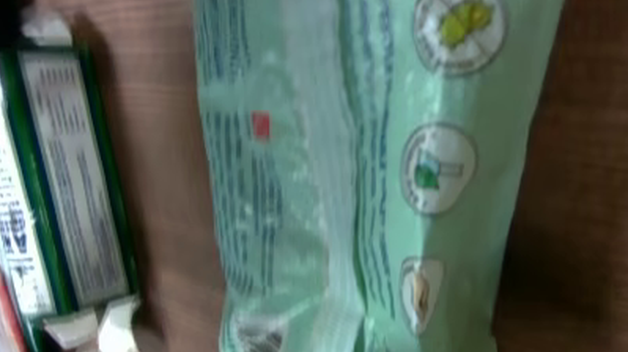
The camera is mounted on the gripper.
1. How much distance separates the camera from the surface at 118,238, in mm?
185
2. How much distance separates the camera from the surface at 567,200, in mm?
89
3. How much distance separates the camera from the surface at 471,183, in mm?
72
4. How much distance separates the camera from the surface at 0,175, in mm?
174
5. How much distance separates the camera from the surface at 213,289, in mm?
163
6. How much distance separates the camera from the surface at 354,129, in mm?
81
